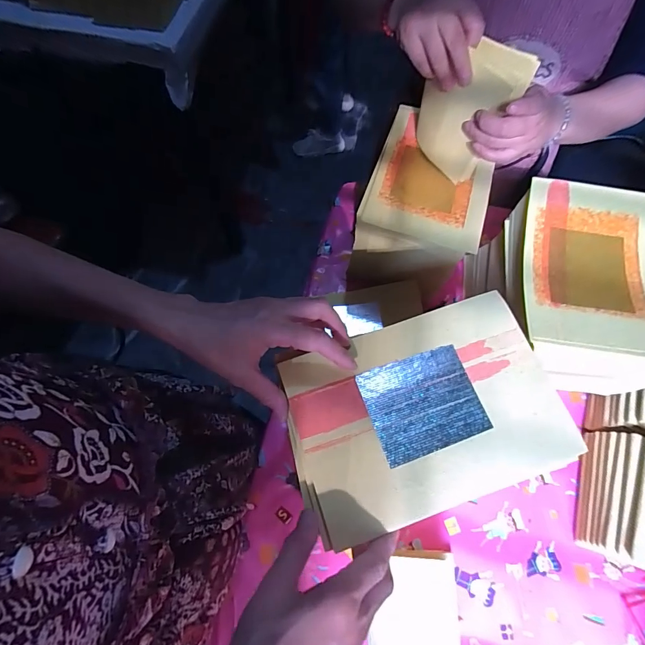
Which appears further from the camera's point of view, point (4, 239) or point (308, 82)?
point (308, 82)

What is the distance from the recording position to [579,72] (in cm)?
56.9

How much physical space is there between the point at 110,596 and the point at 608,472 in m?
0.601

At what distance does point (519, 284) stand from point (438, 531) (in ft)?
1.182

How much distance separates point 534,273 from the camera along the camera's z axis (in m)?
0.457

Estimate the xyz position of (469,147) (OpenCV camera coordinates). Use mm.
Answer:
(190, -226, 496)

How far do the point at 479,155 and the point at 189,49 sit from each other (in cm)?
93.5

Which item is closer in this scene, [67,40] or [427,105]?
[427,105]

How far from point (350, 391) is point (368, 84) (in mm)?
1645

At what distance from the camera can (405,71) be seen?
1.466 metres

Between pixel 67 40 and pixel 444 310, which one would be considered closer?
pixel 444 310

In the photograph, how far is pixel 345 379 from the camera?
35.1 centimetres

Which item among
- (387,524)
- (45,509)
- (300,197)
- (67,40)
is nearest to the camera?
(45,509)

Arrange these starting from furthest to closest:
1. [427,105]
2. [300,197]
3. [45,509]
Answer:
[300,197]
[427,105]
[45,509]

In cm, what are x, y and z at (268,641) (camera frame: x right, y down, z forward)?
(-3.2, 19.0, 22.8)

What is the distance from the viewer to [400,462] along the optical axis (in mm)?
323

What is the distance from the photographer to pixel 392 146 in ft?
1.881

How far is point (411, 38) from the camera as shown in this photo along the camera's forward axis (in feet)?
1.405

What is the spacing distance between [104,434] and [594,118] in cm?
64.6

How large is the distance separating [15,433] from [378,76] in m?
1.734

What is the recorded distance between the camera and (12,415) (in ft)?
0.622

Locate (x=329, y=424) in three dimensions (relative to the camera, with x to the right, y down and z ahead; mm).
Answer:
(6, 89, 335)

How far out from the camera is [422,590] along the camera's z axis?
523 mm
